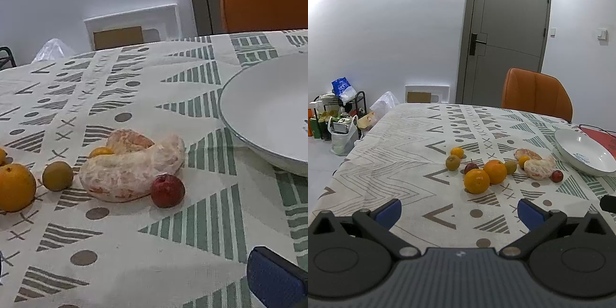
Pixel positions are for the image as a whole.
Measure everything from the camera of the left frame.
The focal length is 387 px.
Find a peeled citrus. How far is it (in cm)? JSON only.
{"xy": [132, 166], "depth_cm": 30.5}
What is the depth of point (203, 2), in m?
1.667
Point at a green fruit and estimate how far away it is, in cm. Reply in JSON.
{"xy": [57, 175], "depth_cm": 32.8}
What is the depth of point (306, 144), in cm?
29.9
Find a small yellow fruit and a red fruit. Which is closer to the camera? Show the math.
Small yellow fruit: at (101, 152), depth ≈ 33.5 cm
Red fruit: at (168, 191), depth ≈ 27.8 cm
Depths: 27.8 < 33.5
Answer: red fruit
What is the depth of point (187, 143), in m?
0.345
